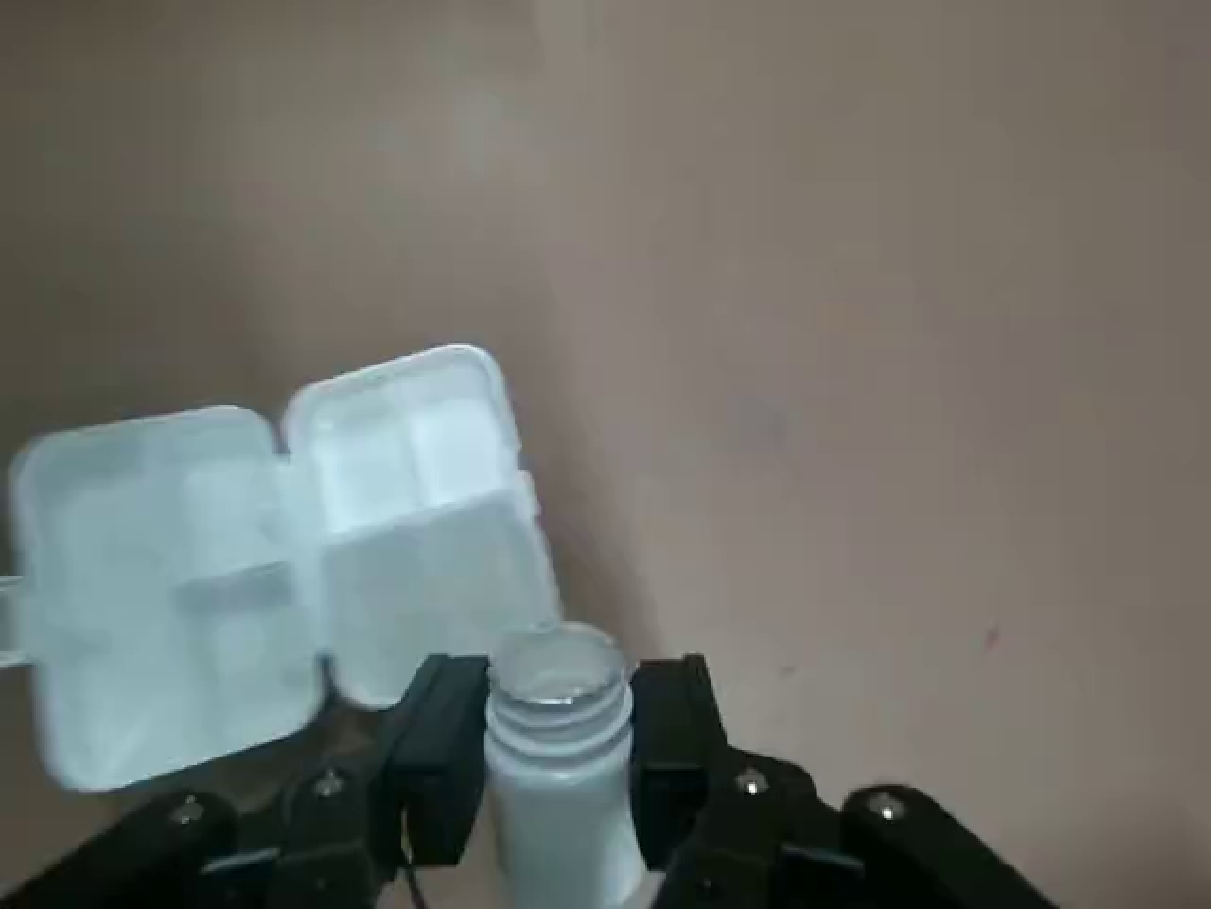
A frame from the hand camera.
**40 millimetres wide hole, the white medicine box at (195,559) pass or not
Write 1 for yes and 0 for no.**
0

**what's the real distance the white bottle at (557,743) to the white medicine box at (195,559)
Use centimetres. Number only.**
16.9

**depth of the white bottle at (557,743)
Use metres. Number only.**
0.119

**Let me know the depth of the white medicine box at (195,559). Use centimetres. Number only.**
23.3

